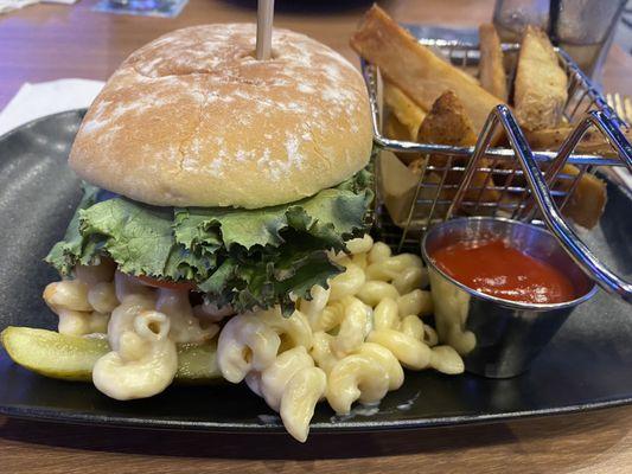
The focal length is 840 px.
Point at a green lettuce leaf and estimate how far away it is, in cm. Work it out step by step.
Location: (222, 242)
Edge pixels: (53, 247), (366, 228)
Size in the image = √((366 − 53)² + (247 − 228)²) = 314 px
True size ≈ 10.8 cm
Depth = focal length × true size ÷ size in the image = 840 × 10.8 ÷ 314 = 28.9 cm
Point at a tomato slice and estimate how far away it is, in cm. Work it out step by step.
Location: (166, 283)
Edge pixels: (136, 277), (196, 287)
Size in the image = √((196 − 136)² + (287 − 277)²) = 61 px
True size ≈ 2.2 cm
Depth = focal length × true size ÷ size in the image = 840 × 2.2 ÷ 61 = 30.3 cm
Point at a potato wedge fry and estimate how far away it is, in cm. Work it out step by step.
Location: (417, 66)
Edge pixels: (359, 27), (487, 114)
Size in the image = √((487 − 359)² + (114 − 27)²) = 155 px
True size ≈ 7.0 cm
Depth = focal length × true size ÷ size in the image = 840 × 7.0 ÷ 155 = 37.9 cm
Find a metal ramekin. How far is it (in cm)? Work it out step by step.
Location: (496, 316)
Edge pixels: (483, 217), (512, 376)
Size in the image = √((512 − 483)² + (376 − 217)²) = 162 px
True size ≈ 6.1 cm
Depth = focal length × true size ÷ size in the image = 840 × 6.1 ÷ 162 = 31.6 cm
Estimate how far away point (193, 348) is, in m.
0.309
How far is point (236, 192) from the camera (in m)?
0.290
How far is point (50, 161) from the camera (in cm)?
40.5
